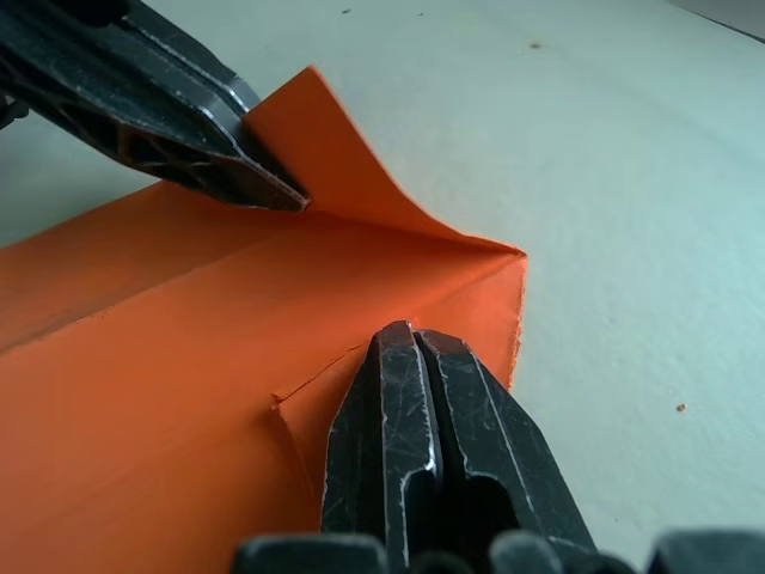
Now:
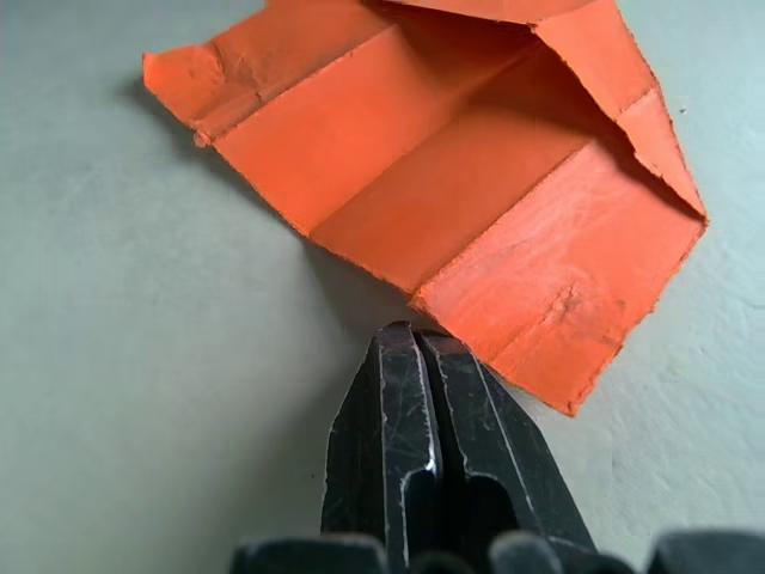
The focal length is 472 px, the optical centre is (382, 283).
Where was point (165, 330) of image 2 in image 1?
out of view
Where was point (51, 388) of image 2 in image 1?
out of view
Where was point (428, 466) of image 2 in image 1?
on the gripper
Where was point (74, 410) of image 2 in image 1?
out of view
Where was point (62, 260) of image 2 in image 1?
out of view
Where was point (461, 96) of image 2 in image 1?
hidden
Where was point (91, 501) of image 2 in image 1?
out of view
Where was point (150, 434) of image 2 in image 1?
out of view
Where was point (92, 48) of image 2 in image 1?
out of view
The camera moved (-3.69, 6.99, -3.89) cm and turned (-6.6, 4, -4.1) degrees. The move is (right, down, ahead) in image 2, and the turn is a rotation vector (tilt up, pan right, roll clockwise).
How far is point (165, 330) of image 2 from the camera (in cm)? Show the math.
In image 1: out of view, so can't triangulate
Depth ~ 10.7 cm
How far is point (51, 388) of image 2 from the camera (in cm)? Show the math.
In image 1: out of view, so can't triangulate
Depth ~ 10.0 cm
